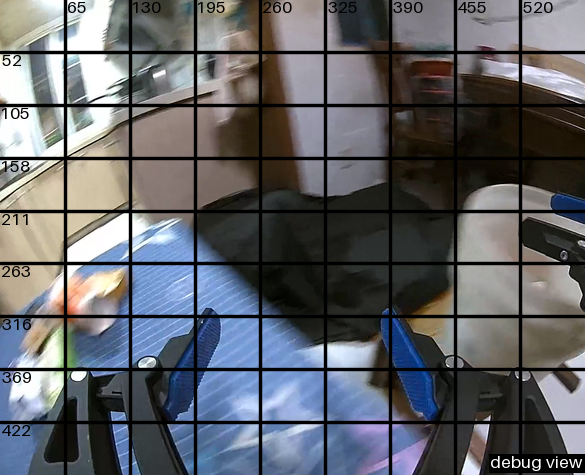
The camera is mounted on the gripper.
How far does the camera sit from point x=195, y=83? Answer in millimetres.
around 1224 millimeters
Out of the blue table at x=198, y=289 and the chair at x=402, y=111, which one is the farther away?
the chair
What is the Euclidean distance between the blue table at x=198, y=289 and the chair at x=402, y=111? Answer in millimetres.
around 1471 millimeters
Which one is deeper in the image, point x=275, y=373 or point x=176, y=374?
point x=275, y=373
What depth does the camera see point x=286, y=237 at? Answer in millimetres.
around 803 millimeters
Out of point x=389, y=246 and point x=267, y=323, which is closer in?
point x=267, y=323
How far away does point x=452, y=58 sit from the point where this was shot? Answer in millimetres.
around 1146 millimeters
